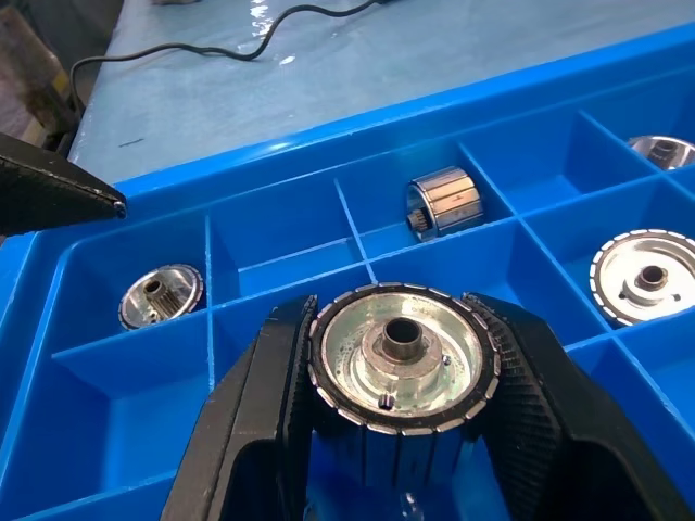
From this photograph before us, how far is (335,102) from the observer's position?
0.998ft

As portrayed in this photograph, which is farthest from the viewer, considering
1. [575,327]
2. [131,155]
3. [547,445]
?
[131,155]

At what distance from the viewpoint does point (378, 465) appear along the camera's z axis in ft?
0.243

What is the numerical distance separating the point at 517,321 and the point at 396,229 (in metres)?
0.115

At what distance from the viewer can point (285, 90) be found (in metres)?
0.326

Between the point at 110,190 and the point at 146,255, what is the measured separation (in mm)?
65

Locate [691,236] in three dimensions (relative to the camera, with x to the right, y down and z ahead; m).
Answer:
(0.123, -0.008, 0.149)

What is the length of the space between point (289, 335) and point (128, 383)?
0.107 m

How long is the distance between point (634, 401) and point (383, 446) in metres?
0.080

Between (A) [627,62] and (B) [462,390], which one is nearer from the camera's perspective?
(B) [462,390]

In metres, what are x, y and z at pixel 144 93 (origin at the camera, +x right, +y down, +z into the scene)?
(-0.165, -0.140, 0.363)

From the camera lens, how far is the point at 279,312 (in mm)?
86

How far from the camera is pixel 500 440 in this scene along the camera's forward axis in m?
0.076

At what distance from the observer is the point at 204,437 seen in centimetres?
6.0

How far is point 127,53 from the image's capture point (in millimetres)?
430

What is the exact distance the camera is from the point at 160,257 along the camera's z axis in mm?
173

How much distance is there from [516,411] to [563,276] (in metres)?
0.078

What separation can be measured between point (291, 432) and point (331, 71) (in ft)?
1.062

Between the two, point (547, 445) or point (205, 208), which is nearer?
point (547, 445)

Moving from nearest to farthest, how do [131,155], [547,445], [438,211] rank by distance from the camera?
[547,445], [438,211], [131,155]

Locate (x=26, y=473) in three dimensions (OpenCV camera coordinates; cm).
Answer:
(-8.1, 5.5, 11.0)

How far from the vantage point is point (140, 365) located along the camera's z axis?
0.149 metres
